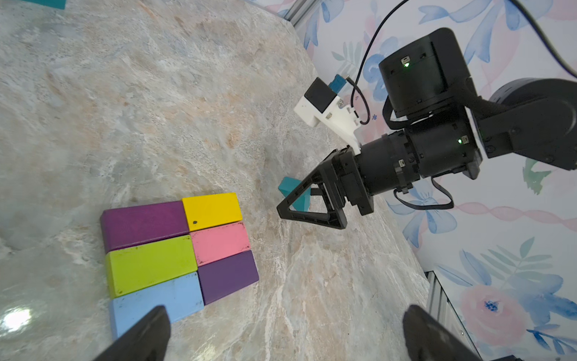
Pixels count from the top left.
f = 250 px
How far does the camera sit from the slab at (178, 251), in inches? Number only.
8.1

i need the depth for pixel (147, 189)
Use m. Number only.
0.223

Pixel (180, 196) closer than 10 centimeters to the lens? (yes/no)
No.

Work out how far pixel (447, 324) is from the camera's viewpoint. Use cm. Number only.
55.8

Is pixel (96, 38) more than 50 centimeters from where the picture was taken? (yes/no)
No.

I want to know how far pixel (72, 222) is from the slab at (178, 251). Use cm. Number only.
7.5

